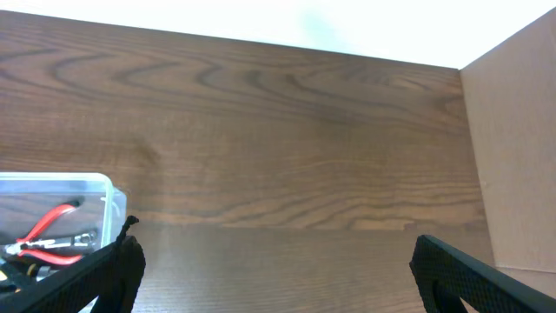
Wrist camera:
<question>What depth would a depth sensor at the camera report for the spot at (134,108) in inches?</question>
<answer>The spot at (134,108) sits about 18.9in away.</answer>
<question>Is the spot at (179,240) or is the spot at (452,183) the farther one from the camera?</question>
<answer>It's the spot at (452,183).</answer>
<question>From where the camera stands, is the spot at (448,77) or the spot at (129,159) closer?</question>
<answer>That's the spot at (129,159).</answer>
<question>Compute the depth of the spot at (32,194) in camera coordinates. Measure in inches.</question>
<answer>16.3in.</answer>
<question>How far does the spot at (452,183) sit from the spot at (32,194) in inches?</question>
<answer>My estimate is 28.1in.</answer>
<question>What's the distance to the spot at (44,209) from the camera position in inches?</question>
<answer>Roughly 16.2in from the viewpoint.</answer>
